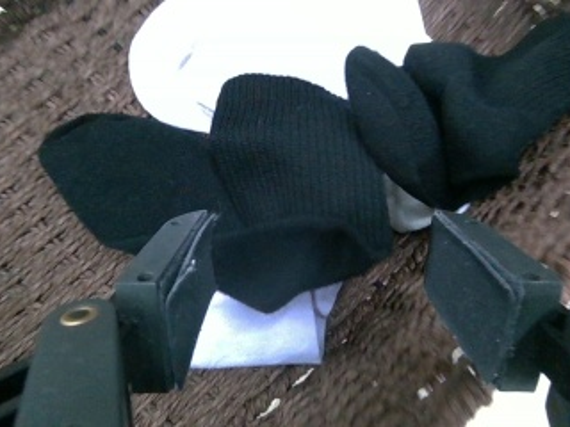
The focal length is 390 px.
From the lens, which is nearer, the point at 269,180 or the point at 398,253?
the point at 269,180

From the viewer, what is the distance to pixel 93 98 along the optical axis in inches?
8.12

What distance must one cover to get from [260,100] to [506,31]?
0.542ft

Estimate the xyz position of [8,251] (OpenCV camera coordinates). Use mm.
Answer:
(-142, 20, 197)

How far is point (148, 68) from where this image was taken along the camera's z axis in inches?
8.12

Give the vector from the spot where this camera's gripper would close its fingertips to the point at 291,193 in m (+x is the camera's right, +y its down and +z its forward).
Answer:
(-0.006, -0.016, 0.054)

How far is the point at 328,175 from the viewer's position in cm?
16.4

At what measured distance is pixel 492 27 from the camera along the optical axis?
231 mm

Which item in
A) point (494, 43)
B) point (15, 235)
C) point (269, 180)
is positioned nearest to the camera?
point (269, 180)

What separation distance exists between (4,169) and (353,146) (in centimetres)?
17.9

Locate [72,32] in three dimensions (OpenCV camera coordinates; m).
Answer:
(-0.115, -0.098, 0.207)

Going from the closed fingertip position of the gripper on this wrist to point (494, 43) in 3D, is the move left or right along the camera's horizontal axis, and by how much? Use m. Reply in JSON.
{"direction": "right", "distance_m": 0.116}

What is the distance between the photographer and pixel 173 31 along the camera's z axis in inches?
8.22

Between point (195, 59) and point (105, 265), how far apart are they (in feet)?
0.393

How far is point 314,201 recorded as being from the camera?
165 mm

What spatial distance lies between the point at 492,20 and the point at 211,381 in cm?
26.3

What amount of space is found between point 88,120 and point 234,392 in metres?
0.153

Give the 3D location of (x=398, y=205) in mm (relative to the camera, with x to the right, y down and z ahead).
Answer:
(55, -4, 189)

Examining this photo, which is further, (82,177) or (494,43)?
(494,43)

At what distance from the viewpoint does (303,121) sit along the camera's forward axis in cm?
17.2

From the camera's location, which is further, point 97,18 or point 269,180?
point 97,18

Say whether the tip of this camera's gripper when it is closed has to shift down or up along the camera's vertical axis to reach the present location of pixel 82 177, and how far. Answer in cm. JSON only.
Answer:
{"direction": "up", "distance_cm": 2.4}

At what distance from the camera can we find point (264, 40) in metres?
0.212

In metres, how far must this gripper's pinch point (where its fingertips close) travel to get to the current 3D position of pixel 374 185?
0.062

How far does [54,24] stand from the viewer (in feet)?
0.679

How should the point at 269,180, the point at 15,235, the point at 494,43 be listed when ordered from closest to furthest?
1. the point at 269,180
2. the point at 15,235
3. the point at 494,43

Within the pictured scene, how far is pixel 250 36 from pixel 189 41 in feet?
0.108
